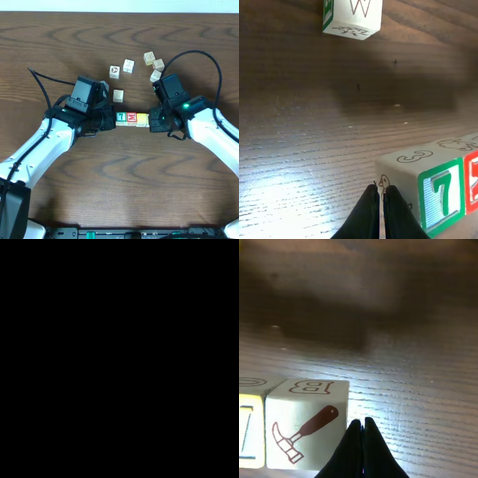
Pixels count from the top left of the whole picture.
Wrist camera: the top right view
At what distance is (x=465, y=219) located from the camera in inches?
9.16

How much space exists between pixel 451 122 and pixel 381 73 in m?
0.091

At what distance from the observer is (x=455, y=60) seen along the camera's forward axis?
7.94 inches

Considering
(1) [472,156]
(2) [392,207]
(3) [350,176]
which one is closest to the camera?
(2) [392,207]

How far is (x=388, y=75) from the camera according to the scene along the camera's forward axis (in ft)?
0.577

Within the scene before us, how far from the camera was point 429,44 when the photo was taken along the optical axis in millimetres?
188

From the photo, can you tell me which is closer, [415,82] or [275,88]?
[275,88]

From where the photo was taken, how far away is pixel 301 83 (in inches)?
5.98

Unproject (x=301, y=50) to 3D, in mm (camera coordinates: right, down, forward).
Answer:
(-38, -46, 150)

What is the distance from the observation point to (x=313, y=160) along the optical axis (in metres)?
0.161

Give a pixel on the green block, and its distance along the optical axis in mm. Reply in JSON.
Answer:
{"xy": [435, 192], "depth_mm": 84}

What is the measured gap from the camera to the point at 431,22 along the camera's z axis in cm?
18.7

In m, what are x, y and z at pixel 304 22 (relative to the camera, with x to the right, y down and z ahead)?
(-0.036, -0.065, 0.148)

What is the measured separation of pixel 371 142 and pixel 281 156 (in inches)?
2.66

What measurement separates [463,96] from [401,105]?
7.7 cm

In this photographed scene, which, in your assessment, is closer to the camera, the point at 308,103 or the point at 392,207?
the point at 392,207

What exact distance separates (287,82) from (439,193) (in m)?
0.116

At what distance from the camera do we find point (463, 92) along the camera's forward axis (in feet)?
0.688
